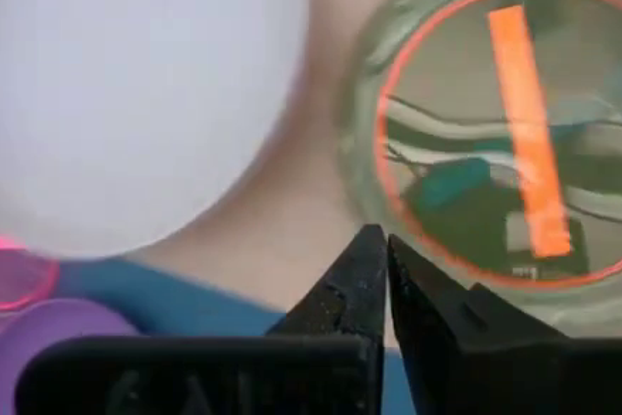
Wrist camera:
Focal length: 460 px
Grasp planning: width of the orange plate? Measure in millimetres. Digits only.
13
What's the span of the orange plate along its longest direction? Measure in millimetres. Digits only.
97
